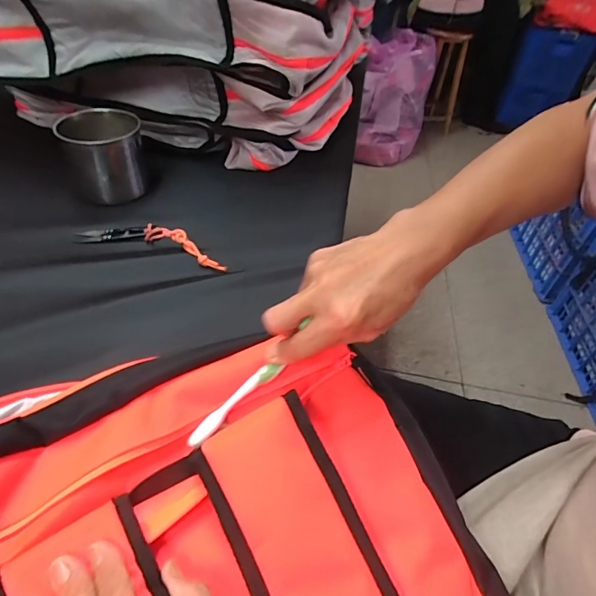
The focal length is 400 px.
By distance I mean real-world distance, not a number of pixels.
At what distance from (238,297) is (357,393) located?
18.4 cm

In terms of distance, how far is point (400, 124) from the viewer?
224.1cm

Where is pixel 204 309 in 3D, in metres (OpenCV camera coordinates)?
(-0.103, 0.013, 0.444)

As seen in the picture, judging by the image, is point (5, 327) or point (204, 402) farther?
point (5, 327)

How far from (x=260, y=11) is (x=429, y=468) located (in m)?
0.504

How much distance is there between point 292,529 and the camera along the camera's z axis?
0.838ft

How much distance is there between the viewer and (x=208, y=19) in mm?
478

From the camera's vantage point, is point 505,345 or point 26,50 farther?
point 505,345

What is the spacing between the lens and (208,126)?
1.925 ft

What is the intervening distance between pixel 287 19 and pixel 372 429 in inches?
17.54

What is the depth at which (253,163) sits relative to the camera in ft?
2.017

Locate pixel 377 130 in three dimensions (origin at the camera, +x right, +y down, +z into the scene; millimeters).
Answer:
(442, -932, 2188)

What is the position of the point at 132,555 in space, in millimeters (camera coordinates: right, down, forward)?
(-101, 157, 251)

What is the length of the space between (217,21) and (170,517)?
1.726ft

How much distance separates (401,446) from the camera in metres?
0.317

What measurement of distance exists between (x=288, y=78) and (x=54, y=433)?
459mm

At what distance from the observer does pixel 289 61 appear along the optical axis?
47.9 cm

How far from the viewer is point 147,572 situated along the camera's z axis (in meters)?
0.246

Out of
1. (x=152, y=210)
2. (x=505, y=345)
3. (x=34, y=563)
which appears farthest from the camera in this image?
(x=505, y=345)

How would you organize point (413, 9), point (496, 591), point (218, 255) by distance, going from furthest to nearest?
point (413, 9) > point (218, 255) > point (496, 591)

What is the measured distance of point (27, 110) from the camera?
66.8 centimetres

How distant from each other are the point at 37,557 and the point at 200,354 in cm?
15.8

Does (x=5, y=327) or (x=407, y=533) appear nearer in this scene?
(x=407, y=533)
